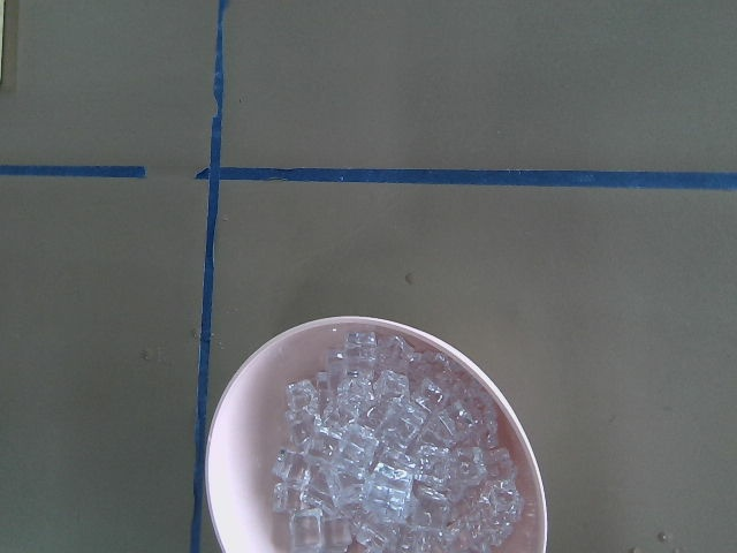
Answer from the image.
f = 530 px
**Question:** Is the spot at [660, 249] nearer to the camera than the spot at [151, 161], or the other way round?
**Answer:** It looks like the spot at [660, 249] is nearer.

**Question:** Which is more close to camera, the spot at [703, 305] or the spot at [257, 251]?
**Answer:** The nearer one is the spot at [703, 305].

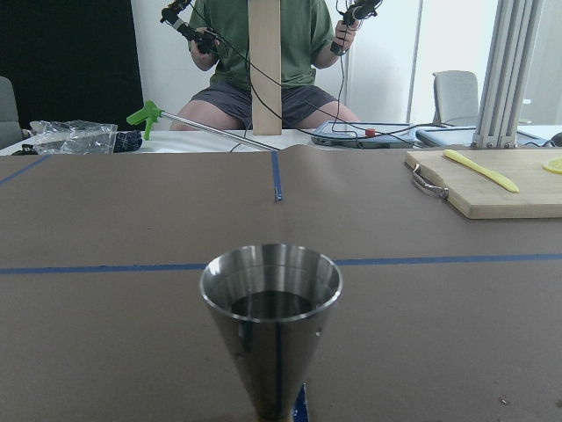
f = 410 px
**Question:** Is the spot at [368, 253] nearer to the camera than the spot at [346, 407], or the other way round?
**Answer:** It looks like the spot at [346, 407] is nearer.

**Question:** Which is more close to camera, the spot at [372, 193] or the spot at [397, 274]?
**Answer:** The nearer one is the spot at [397, 274].

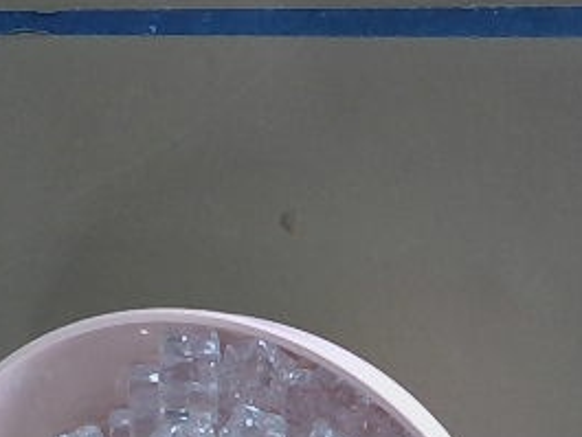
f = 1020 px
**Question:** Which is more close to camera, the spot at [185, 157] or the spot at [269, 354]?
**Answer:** The nearer one is the spot at [269, 354].

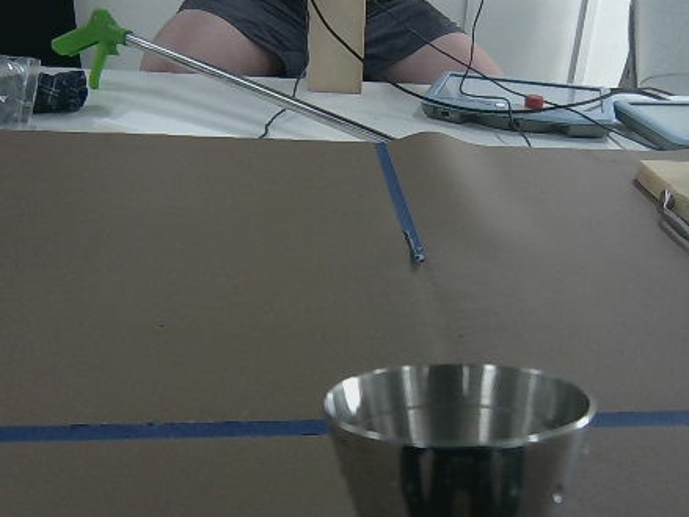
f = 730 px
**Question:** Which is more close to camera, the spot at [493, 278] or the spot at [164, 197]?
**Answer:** The nearer one is the spot at [493, 278].

